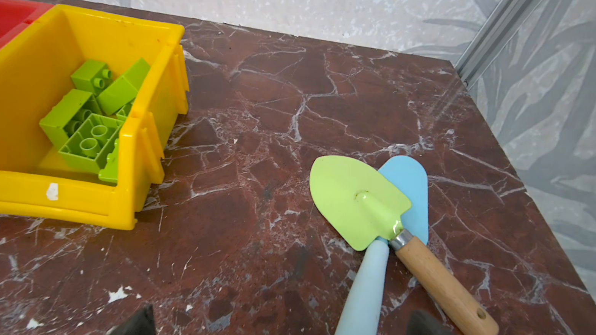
Operator: The gripper needs to line up with the green lego at (77, 105); what side-to-side move does that take?
a) left: 17.9 cm
b) right: 17.9 cm
Robot: a
Operator: How far must the end effector move forward until its tips are level with the green lego at (77, 105)?
a) 11.3 cm
b) 7.2 cm
c) 27.9 cm
d) 17.8 cm
Robot: d
Operator: How far up or down in the gripper frame must the TCP shift to be aligned with the green lego at (77, 105)?
a) up: 3.5 cm
b) down: 3.5 cm
Robot: a
